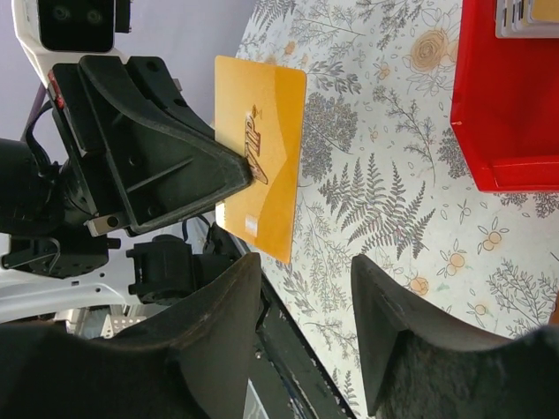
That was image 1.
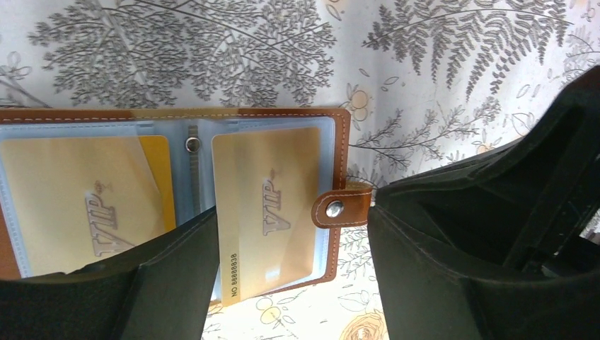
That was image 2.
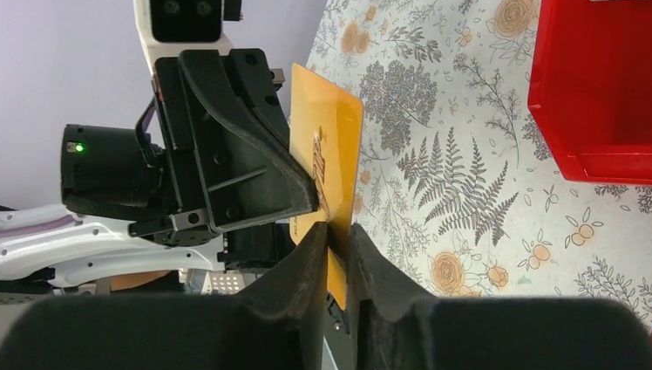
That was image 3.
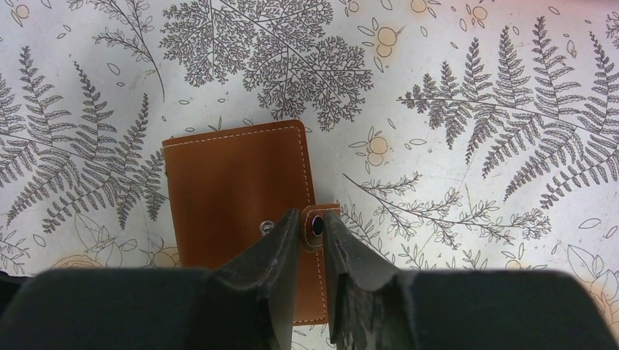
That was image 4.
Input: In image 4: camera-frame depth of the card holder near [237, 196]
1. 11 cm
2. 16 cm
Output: 2
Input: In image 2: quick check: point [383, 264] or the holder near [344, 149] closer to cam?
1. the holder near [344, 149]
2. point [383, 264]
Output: 2
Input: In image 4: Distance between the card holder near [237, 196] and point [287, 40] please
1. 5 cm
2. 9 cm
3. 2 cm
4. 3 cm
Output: 2
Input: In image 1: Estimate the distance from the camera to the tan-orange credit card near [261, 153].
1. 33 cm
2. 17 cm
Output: 2
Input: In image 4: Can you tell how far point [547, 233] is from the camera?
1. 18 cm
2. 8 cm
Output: 1
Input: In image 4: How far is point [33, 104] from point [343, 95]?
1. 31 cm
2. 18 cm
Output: 2
